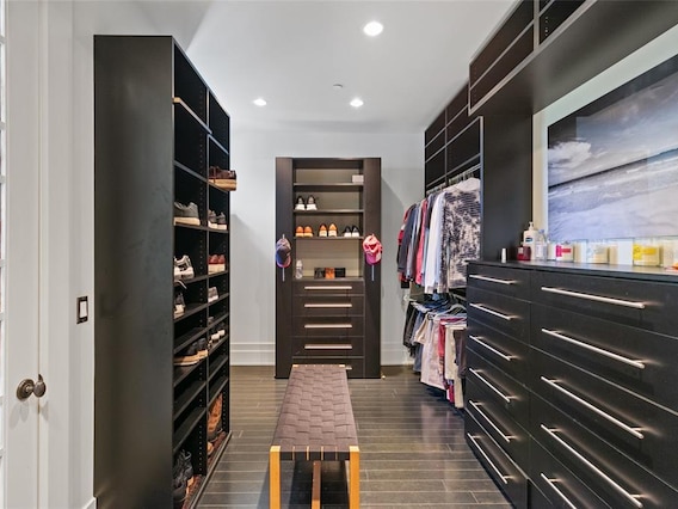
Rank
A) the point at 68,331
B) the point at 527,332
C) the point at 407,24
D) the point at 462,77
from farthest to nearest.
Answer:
the point at 462,77
the point at 407,24
the point at 527,332
the point at 68,331

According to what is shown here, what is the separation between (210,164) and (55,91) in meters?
1.25

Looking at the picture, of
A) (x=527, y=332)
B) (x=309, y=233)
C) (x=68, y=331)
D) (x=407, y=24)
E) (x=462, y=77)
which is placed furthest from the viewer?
(x=309, y=233)

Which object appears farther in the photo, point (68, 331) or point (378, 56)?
point (378, 56)

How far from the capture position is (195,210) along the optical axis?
6.89 ft

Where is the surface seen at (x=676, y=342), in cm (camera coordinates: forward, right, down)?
(110, 94, 25)

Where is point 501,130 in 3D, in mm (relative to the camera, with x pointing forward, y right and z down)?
(2580, 1085, -827)

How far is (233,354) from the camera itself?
14.8ft

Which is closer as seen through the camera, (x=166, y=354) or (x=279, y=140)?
(x=166, y=354)

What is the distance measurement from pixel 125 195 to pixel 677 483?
221 centimetres

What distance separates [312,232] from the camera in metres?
4.26

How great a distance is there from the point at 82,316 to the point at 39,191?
0.56 metres

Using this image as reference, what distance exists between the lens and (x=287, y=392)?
237 centimetres

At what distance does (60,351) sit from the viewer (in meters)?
1.41

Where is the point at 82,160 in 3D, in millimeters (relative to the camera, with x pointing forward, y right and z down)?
(1607, -1120, -410)

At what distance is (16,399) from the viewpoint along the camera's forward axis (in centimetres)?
118

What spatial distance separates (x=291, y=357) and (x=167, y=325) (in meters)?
2.46

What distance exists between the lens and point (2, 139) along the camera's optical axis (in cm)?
114

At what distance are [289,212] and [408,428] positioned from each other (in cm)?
238

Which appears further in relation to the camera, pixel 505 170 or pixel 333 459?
pixel 505 170

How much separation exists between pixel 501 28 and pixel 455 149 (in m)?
1.45

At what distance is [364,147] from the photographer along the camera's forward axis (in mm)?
4638

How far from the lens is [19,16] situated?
1206 mm
